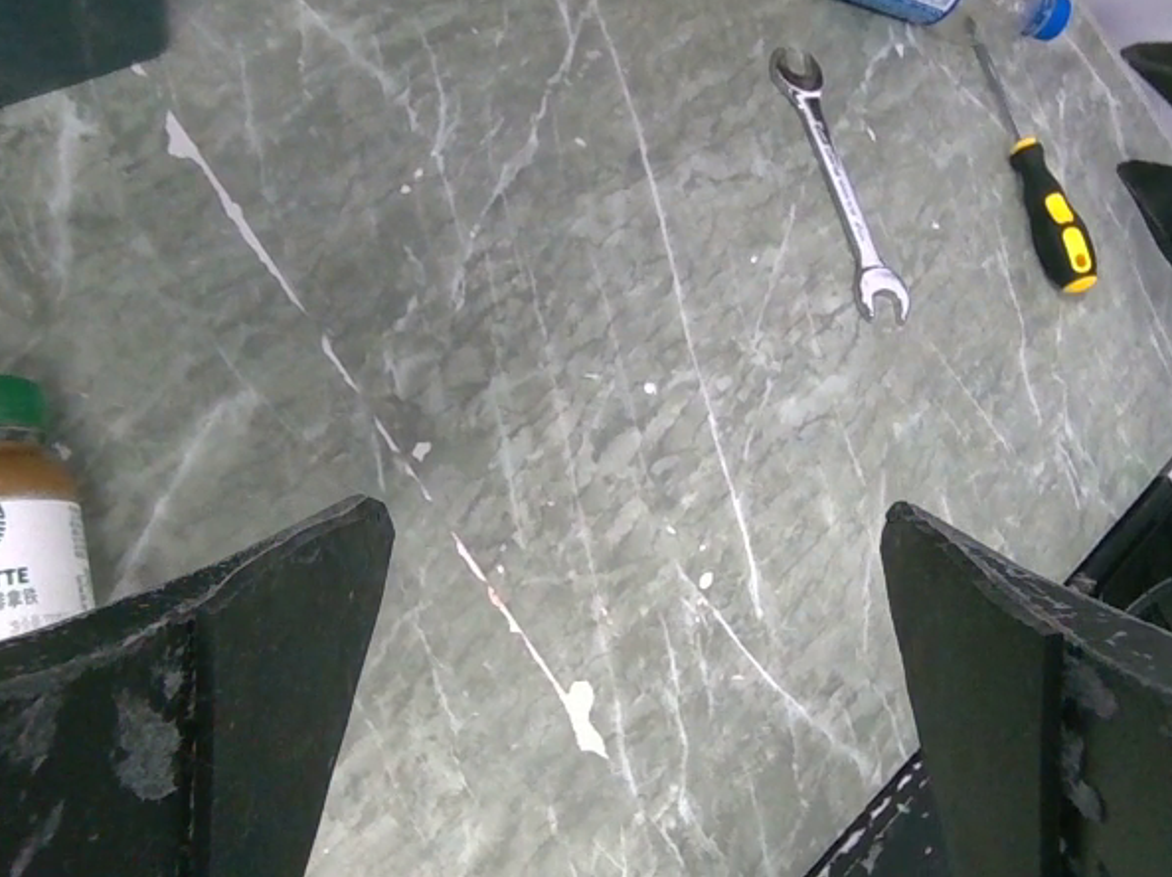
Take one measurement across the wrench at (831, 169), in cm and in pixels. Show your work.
Actual span ≈ 15.7 cm
Edges: (784, 48), (880, 292)
Span in the image = √((880 − 784)² + (292 − 48)²) = 262 px
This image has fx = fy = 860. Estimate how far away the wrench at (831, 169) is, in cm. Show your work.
Distance from the camera = focal length × actual span / span in the image = 860 × 15.7 / 262 = 51.5 cm
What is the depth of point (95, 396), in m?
0.320
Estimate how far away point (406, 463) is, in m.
0.359
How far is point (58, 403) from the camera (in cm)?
31.5
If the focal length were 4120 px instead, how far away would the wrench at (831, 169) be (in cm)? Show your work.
Distance from the camera = focal length × actual span / span in the image = 4120 × 15.7 / 262 = 246.9 cm
